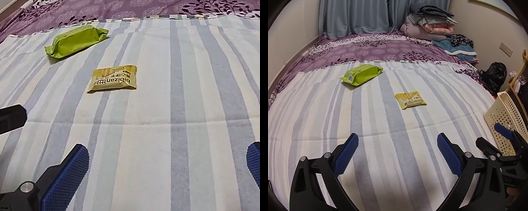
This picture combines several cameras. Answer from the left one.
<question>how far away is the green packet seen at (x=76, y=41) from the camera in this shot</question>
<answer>Its depth is about 41.2 centimeters.</answer>
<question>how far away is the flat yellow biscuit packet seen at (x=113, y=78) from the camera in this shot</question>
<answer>Its depth is about 28.8 centimeters.</answer>
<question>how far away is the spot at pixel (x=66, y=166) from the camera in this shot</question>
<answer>Its depth is about 9.5 centimeters.</answer>
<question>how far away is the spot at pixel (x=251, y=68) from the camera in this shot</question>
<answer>Its depth is about 25.9 centimeters.</answer>
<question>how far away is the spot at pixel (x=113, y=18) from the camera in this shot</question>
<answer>Its depth is about 66.5 centimeters.</answer>
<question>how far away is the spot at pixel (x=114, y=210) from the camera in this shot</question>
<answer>Its depth is about 17.1 centimeters.</answer>
